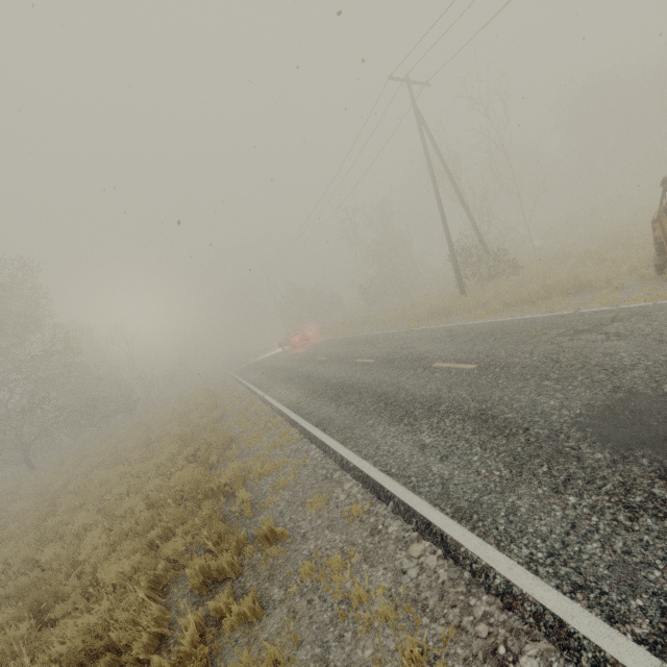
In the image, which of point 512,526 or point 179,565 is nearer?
point 512,526

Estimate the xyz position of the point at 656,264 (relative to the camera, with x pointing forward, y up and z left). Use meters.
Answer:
(8.26, 1.72, -7.99)

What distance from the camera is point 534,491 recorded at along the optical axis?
3.76 metres

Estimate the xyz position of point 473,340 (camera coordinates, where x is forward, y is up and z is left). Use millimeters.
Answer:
(9867, -200, -4147)

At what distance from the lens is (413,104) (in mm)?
17547

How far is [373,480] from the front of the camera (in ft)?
17.7

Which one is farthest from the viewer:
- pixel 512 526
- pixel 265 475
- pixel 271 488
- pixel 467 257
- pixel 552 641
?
pixel 467 257

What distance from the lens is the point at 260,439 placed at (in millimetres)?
10102

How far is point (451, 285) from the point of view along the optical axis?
24.3 meters

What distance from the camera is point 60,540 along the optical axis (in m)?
8.29

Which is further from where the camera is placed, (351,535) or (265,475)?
(265,475)

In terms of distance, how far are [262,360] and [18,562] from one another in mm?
22572

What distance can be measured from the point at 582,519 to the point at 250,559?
4.37m

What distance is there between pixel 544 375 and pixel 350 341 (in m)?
13.9

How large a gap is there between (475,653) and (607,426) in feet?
10.0

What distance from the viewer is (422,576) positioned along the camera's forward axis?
140 inches

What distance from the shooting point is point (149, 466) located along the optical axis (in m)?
11.1

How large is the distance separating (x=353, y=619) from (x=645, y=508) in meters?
2.99

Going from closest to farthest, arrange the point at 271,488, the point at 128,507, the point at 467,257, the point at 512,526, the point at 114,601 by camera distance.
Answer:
the point at 512,526 → the point at 114,601 → the point at 271,488 → the point at 128,507 → the point at 467,257

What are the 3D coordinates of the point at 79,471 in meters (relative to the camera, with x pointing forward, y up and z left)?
(15.90, -6.58, 12.10)

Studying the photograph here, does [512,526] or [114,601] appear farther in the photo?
[114,601]
